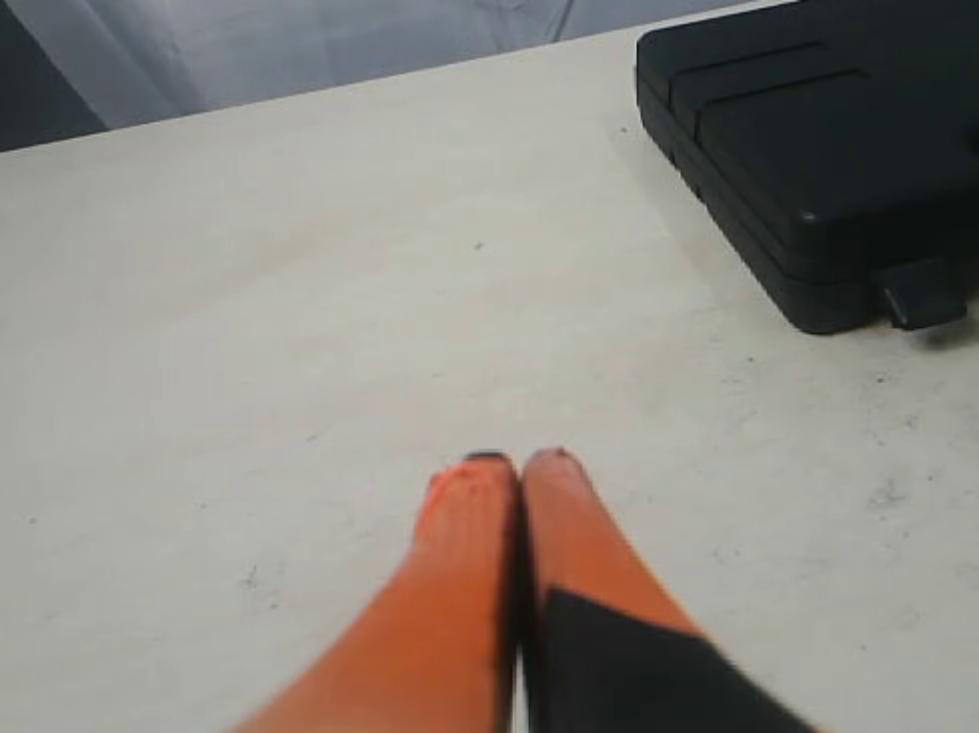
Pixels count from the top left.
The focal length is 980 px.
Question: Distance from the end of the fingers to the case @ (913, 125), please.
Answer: 340mm

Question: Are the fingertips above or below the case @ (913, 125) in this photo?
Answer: below

